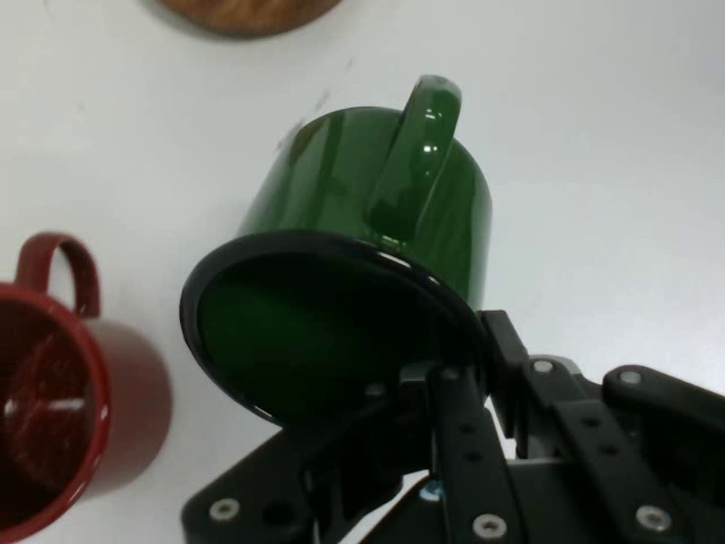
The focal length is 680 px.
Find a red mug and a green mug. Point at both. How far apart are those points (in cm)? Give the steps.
Red mug: at (107, 380), depth ≈ 24.8 cm
Green mug: at (348, 282), depth ≈ 22.6 cm
Gap in the image plane ≈ 9.4 cm
Depth gap = 24.8 − 22.6 = 2.2 cm
Straight-line distance = √(gap in the image plane² + depth gap²) = √(9.4² + 2.2²) = 9.7 cm
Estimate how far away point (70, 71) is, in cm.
36.9
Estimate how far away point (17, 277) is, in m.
0.279
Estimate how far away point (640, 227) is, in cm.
34.1
